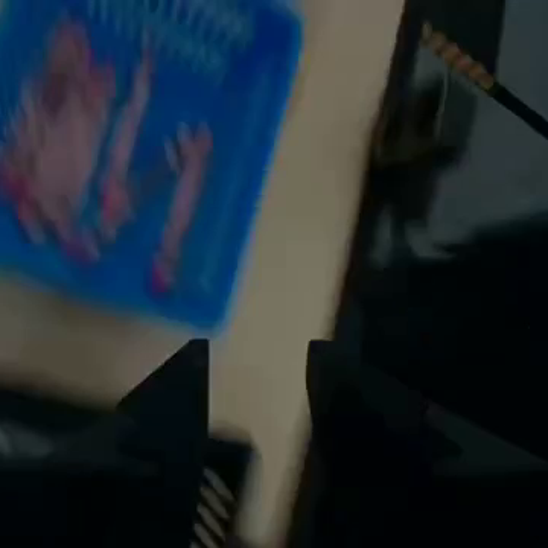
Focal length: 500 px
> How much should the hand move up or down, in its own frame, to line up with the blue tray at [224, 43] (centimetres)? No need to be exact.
Move 8cm up.
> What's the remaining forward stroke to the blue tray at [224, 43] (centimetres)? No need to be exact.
The blue tray at [224, 43]: 17cm.
